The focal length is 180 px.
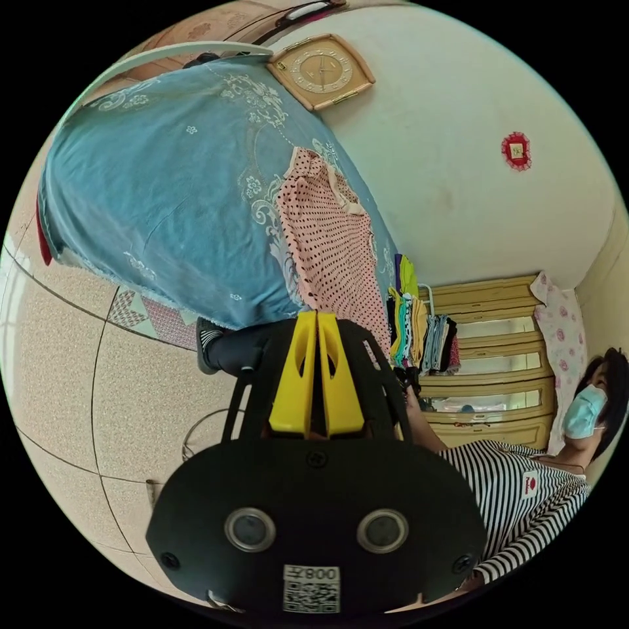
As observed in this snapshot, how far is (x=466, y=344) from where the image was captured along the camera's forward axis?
1.371 meters

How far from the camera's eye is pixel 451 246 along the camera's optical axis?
1173mm

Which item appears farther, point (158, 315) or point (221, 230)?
point (158, 315)

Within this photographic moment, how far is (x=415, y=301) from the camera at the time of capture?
0.808 m

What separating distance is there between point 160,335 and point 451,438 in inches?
83.83

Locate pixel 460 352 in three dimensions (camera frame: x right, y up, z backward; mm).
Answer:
(1345, -310, -1385)

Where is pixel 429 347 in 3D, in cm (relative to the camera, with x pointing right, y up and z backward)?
(67.5, -16.7, -97.2)

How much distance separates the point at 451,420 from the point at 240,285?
6.210 ft

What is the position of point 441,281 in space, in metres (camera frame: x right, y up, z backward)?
(1.298, 0.395, -1.623)

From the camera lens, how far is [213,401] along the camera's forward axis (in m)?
0.634

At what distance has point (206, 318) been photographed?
43.6 centimetres

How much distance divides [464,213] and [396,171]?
22.74 inches

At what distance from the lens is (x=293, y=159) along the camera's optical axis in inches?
13.67

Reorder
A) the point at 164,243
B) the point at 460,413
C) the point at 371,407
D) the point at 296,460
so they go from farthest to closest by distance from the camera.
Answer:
the point at 460,413, the point at 164,243, the point at 371,407, the point at 296,460

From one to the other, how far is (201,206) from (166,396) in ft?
2.118

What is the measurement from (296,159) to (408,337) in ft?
2.646

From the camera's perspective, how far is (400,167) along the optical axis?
72.2 cm

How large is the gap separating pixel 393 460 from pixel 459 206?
1420mm

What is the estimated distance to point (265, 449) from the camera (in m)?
0.048

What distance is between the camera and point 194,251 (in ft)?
0.669

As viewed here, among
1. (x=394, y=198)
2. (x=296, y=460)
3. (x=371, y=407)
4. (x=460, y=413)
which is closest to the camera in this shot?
(x=296, y=460)

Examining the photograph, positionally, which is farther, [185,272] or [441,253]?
[441,253]
